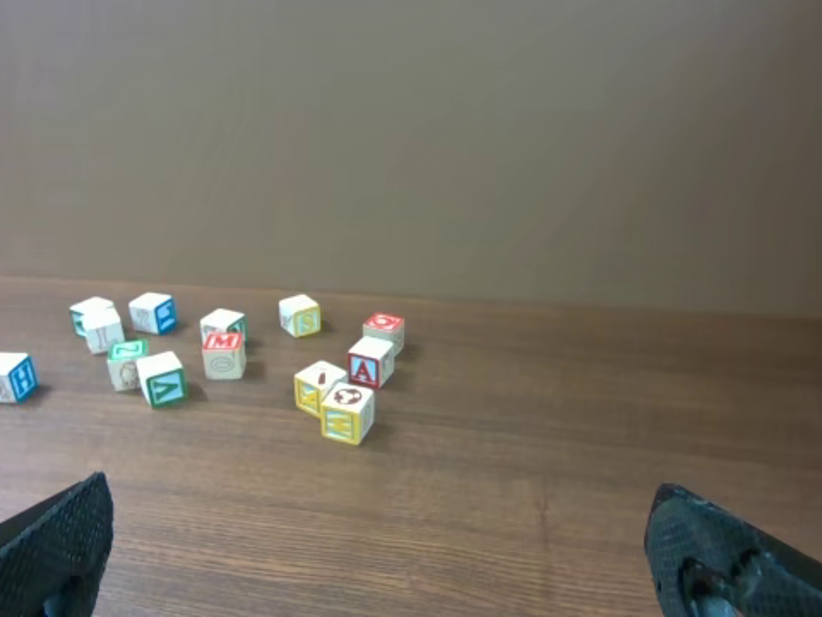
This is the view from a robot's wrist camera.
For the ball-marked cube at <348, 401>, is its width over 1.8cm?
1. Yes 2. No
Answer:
1
